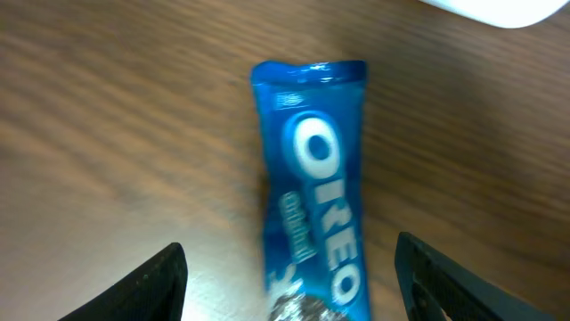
The remaining forward travel before the fingers are even with the Oreo packet is 7.9cm.
The sideways correction needed to align the end effector with the Oreo packet is 1.4cm to the right.
In the gripper frame, the vertical correction needed to align with the Oreo packet is 3.9cm up.
